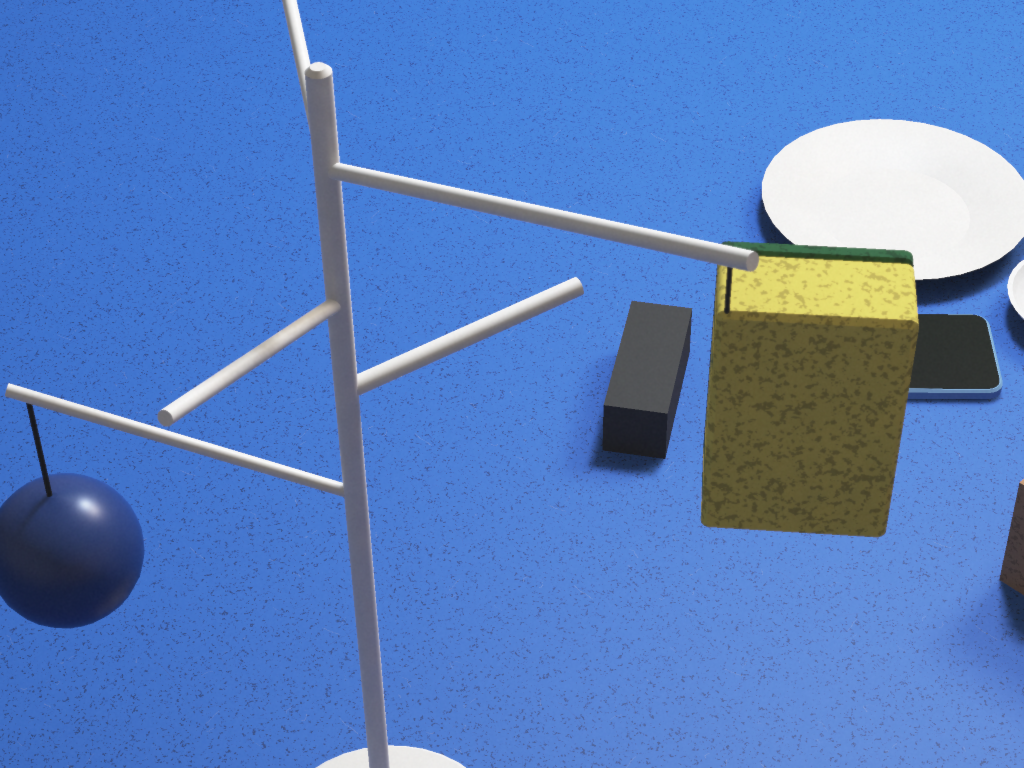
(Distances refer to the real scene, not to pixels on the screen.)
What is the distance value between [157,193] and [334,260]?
688 mm

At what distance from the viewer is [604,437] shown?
4.039ft

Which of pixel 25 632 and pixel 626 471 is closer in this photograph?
pixel 25 632

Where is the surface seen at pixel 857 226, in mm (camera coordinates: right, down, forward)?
(229, -104, 1390)

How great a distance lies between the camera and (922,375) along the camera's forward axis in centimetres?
127.2

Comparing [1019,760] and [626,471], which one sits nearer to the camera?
[1019,760]

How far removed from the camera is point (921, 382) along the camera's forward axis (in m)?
1.267

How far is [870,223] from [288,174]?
39.8 cm

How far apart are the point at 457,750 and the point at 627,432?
0.239m

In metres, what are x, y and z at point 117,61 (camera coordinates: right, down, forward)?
(-0.293, -0.239, 1.557)

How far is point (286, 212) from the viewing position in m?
1.416

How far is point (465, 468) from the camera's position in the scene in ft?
4.030

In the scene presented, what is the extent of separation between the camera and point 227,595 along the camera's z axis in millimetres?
1156

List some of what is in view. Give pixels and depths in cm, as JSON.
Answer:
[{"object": "ball", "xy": [68, 551], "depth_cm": 87.2}, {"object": "block", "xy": [647, 380], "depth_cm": 123.0}]

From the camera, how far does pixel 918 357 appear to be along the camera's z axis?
128.4 centimetres

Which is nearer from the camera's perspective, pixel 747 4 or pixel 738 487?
pixel 738 487

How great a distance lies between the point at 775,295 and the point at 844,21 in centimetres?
98.7

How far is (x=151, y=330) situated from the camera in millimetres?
1326
